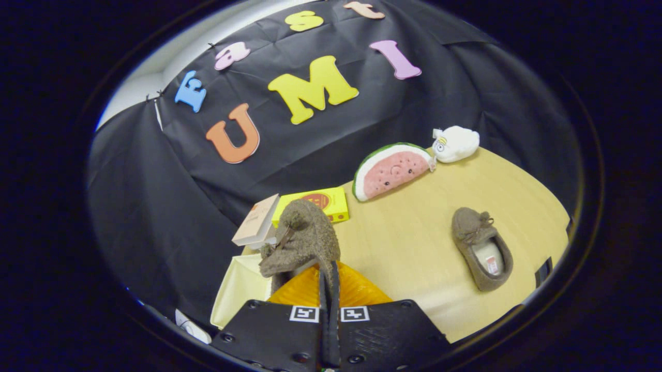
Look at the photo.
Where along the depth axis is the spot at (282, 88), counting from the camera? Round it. 25 in
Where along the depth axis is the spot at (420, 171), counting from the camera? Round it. 21 in
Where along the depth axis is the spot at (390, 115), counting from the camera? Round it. 28 in
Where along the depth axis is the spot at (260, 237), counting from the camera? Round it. 20 in
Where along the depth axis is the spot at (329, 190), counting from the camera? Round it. 26 in
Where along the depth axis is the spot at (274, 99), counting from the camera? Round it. 26 in
